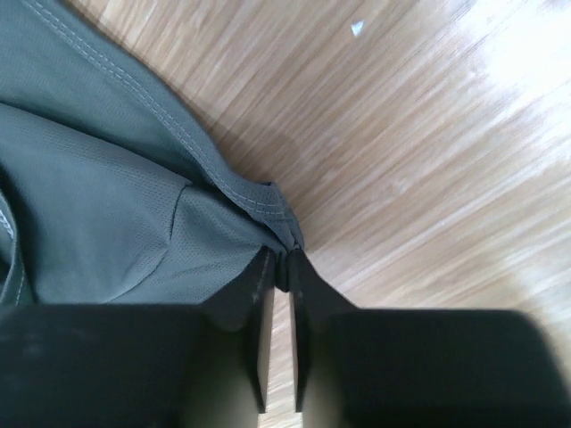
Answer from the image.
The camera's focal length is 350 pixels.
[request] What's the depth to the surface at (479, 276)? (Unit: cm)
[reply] 14.1
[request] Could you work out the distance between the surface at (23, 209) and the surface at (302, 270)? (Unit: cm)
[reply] 16.1
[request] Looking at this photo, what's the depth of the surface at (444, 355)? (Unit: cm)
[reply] 3.2
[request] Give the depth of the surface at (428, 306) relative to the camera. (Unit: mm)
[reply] 154
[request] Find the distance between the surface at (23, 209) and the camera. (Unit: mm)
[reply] 182
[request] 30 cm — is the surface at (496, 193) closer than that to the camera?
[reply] yes
